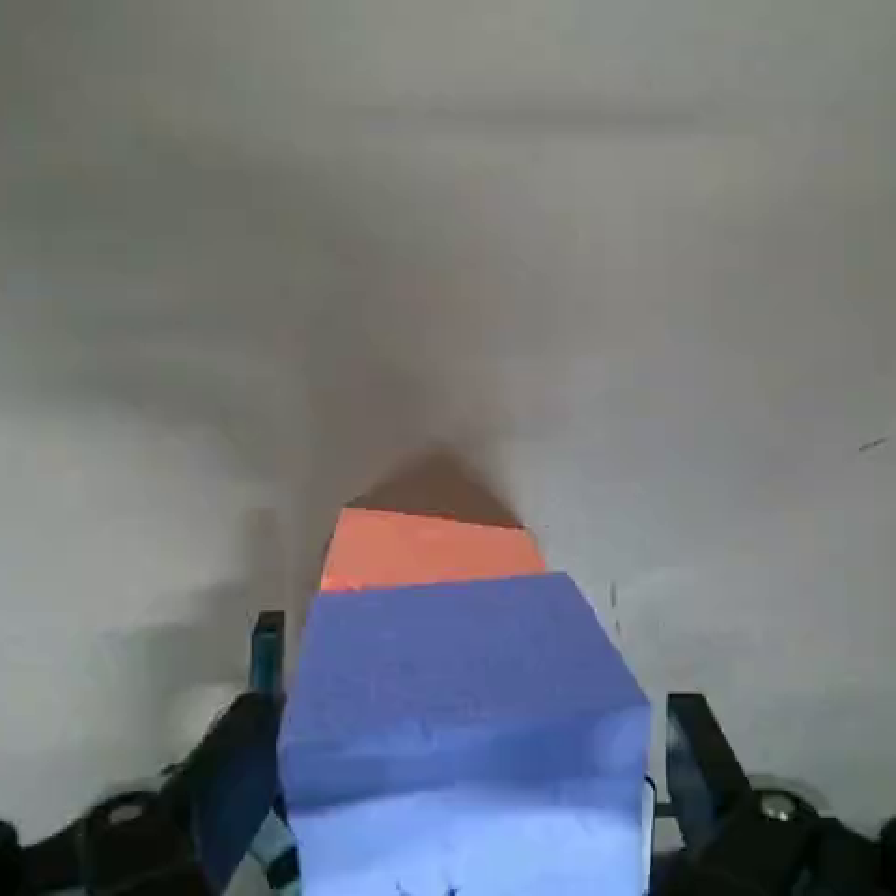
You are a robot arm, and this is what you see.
[request] How far does the purple block @ (x=458, y=700) sit from the gripper fingertips? It may not be in the frame, in which case answer "can't see it".
[reply] ~4.0 cm
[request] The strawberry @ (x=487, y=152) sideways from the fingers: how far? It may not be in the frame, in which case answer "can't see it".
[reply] can't see it
